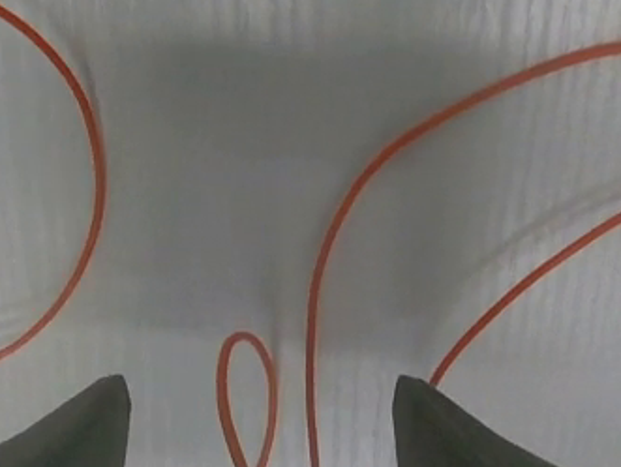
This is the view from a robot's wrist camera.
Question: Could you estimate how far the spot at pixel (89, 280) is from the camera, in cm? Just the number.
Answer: 18

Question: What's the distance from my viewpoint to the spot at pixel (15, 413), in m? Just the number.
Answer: 0.19

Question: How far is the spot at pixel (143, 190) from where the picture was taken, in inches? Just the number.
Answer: 7

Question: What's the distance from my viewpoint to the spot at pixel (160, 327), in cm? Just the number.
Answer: 18

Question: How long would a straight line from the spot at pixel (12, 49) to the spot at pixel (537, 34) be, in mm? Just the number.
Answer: 108

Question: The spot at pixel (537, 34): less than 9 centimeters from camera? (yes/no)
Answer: no

